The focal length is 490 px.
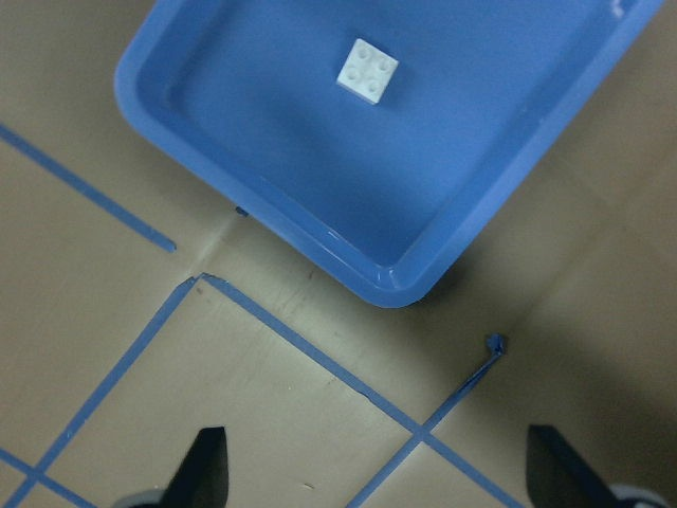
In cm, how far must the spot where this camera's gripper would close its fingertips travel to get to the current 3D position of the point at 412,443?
30.1

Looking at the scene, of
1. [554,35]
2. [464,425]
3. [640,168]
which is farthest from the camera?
[464,425]

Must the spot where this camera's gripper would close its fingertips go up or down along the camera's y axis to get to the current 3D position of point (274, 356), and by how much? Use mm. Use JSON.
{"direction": "down", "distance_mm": 26}

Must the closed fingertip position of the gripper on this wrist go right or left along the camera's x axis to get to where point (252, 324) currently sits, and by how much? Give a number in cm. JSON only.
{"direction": "left", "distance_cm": 8.6}

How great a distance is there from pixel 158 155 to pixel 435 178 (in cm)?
21.3

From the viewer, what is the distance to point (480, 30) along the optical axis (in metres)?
0.36

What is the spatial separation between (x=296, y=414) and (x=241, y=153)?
224 mm

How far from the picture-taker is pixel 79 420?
0.42 m

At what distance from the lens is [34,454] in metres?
0.42

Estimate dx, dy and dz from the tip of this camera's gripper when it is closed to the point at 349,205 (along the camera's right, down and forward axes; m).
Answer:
(-0.006, -0.097, 0.224)

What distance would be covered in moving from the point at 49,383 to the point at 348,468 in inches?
10.47

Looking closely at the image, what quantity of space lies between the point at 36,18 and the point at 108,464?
36.0cm

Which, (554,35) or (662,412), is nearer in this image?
(554,35)

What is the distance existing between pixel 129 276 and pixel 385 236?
0.677ft

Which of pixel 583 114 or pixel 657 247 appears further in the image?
pixel 657 247

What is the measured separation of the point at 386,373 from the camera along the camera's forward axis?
42.0cm

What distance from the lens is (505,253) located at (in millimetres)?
401

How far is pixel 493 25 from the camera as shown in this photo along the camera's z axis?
0.36 meters

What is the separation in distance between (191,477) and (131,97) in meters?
0.29

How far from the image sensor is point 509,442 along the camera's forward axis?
0.44m

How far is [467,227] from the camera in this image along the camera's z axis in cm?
36.2

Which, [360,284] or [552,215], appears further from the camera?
[552,215]

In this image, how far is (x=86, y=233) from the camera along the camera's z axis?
15.03 inches

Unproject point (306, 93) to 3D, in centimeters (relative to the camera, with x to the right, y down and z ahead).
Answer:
(-2.6, -12.1, 36.4)

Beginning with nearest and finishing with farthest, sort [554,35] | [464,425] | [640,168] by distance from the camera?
[554,35], [640,168], [464,425]

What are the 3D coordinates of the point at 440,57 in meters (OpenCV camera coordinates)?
(0.073, -0.147, 0.363)

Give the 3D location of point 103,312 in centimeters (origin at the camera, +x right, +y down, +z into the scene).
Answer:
(-19.3, 4.6, 39.7)
